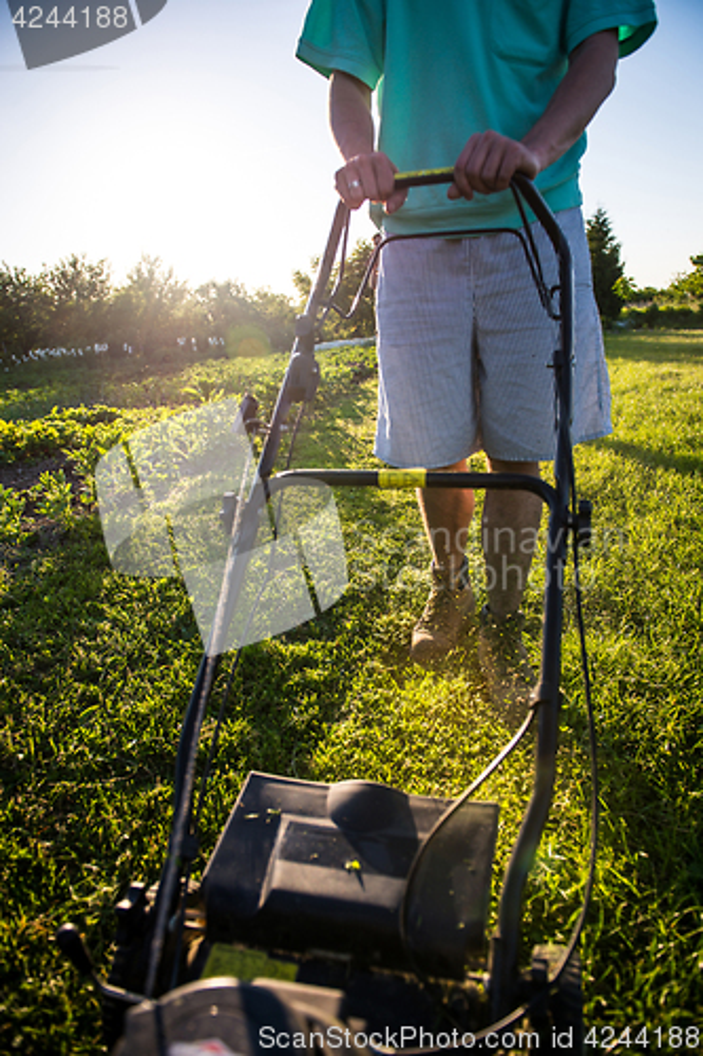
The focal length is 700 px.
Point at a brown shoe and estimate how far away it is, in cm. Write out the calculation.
Pixel: (505, 660)
Edge pixels: (486, 607), (514, 706)
Apparent size = √((514 - 486)² + (706 - 607)²) = 103 px
Actual size ≈ 18.3 cm
Distance from the camera = focal length × actual size / apparent size = 700 × 18.3 / 103 = 124.4 cm
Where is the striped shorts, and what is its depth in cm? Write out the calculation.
Pixel: (480, 349)
Edge pixels: (429, 467), (562, 212)
Apparent size = √((562 - 429)² + (467 - 212)²) = 288 px
Actual size ≈ 47.3 cm
Distance from the camera = focal length × actual size / apparent size = 700 × 47.3 / 288 = 115.0 cm
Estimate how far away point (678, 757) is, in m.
1.10
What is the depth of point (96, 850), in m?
1.01
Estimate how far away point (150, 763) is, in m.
1.16
